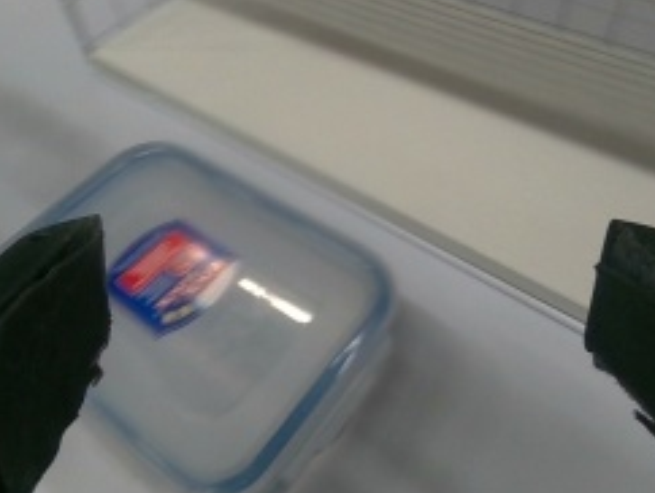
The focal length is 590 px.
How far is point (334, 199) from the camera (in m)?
0.27
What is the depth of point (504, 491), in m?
0.19
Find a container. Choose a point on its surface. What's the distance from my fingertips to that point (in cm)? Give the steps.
Where the fingertips would meet: at (335, 256), depth ~ 11.2 cm
Container: at (253, 299), depth ~ 18.0 cm
Forward = object depth - fingertip depth = 18.0 - 11.2 = 6.8 cm
Right of the fingertips ~ -2.0 cm
Down from the fingertips ~ 1.7 cm
Straight-line distance = sqrt(forward**2 + right**2 + down**2) = sqrt(6.8**2 + (-2.0)**2 + 1.7**2) = 7.3 cm
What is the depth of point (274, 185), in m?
0.28
